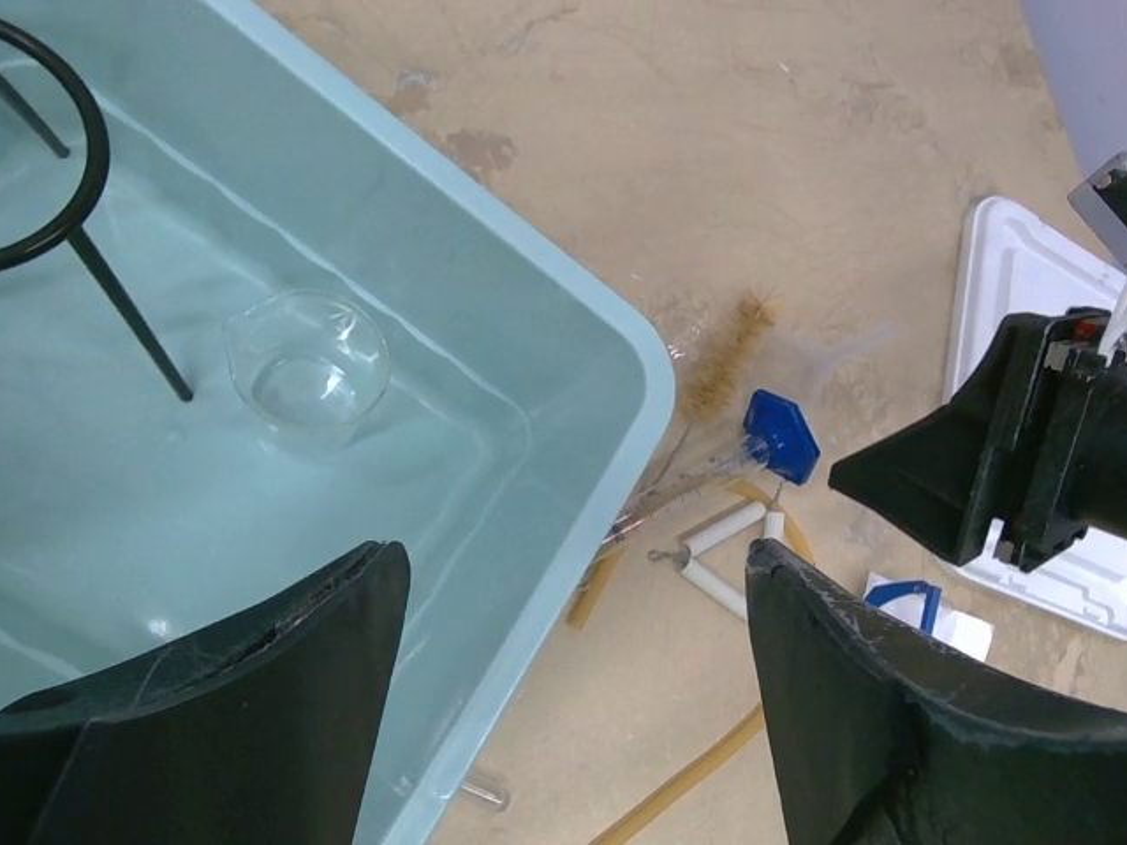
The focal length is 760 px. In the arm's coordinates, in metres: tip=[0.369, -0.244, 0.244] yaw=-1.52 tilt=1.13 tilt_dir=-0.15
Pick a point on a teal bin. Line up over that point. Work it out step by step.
Teal bin: at (87, 514)
Going straight down, the gripper lands at: (399, 598)
Error right in the picture ≈ -0.128 m
Error up in the picture ≈ 0.031 m
Picture right, in the arm's axes = (cos(yaw), sin(yaw)) = (cos(-1.52), sin(-1.52)) = (0.051, -0.999)
Picture up, in the arm's axes = (-sin(yaw), cos(yaw)) = (0.999, 0.051)
Move = error right × picture right + error up × picture up = -0.128 × (0.051, -0.999) + 0.031 × (0.999, 0.051) = (0.024, 0.129) m
Goal = tip + move = (0.369, -0.244) + (0.024, 0.129) = (0.393, -0.115) m
Distance to move = √(0.024² + 0.129²) = 0.131 m
Lined up to begin with (within 0.02 m)? 0.131 ≥ 0.02, so no
